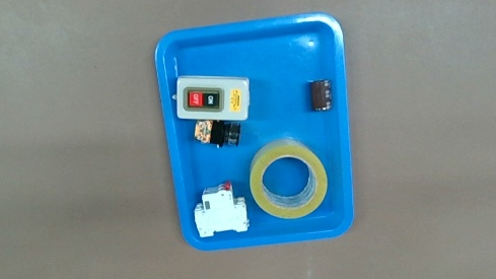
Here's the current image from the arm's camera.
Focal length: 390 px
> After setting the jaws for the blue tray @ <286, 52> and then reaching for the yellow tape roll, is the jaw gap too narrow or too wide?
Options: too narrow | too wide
too wide
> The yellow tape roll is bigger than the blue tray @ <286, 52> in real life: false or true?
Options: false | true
false
